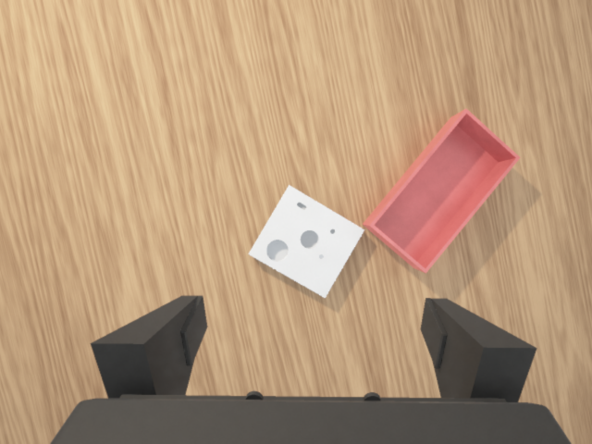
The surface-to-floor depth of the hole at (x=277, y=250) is 10 millimetres.
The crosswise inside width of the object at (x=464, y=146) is 71 millimetres.
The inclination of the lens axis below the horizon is 88°.
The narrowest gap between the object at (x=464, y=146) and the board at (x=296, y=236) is 5 millimetres.
